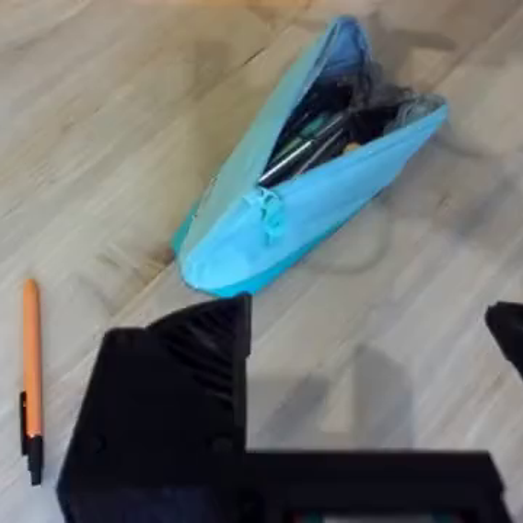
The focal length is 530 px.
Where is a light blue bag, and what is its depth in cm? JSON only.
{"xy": [253, 225], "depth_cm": 35.2}
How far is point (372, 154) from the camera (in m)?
0.361
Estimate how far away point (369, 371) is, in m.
0.415
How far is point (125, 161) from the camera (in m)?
0.440
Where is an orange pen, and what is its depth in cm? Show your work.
Location: (31, 397)
Opposite edges: (31, 279), (31, 484)
Size in the image = 484 - 279 = 205 px
Real size ≈ 14.6 cm
Depth = focal length * real size / size in the image = 530 * 14.6 / 205 = 37.7 cm
